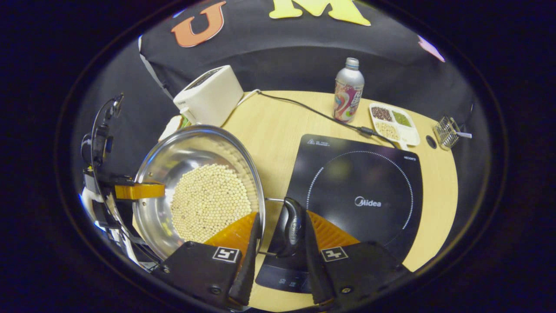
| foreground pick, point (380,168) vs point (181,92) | Point (380,168) |
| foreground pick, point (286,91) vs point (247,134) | Point (247,134) |
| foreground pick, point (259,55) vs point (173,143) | Point (173,143) |
